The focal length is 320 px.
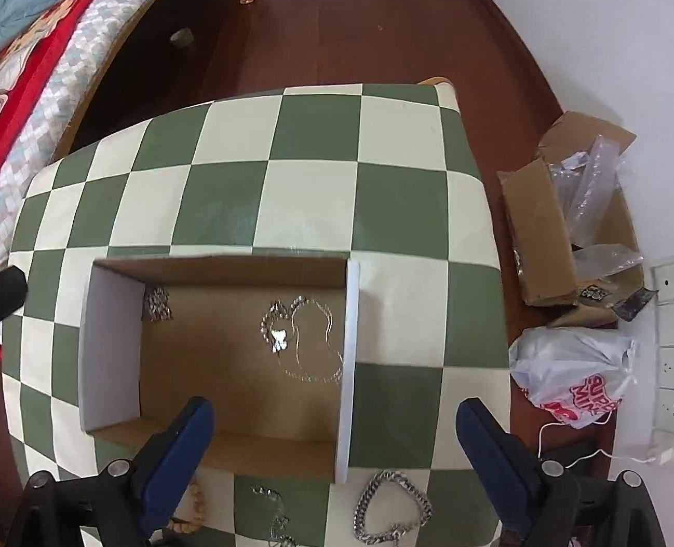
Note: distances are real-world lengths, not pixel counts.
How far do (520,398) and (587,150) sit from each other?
1.974 ft

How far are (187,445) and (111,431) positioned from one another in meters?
0.15

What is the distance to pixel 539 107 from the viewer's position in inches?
32.51

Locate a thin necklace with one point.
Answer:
[308,341]

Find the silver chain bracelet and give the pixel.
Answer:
[391,510]

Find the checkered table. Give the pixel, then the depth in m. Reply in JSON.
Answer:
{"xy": [285, 188], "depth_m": 0.257}

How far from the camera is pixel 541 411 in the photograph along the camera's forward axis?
603mm

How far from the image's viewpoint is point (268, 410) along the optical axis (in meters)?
0.22

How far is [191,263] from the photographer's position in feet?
0.60

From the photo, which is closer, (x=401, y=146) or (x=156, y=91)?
(x=401, y=146)

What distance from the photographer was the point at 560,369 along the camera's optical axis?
0.51 m

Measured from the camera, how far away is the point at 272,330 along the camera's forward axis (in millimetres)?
229

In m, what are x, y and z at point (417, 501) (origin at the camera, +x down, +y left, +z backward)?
(0.174, -0.064, -0.196)

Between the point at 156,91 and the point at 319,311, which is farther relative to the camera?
the point at 156,91

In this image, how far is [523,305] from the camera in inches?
26.26

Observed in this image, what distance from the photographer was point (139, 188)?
0.873ft

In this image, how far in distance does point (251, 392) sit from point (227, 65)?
109.4cm

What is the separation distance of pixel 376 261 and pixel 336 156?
0.323 feet

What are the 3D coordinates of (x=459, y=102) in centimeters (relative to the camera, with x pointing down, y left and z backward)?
(-52.8, -36.5, -81.9)

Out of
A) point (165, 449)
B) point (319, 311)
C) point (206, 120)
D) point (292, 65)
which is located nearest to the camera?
point (165, 449)

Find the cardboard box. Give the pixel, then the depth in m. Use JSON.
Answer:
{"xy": [111, 344], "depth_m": 0.190}
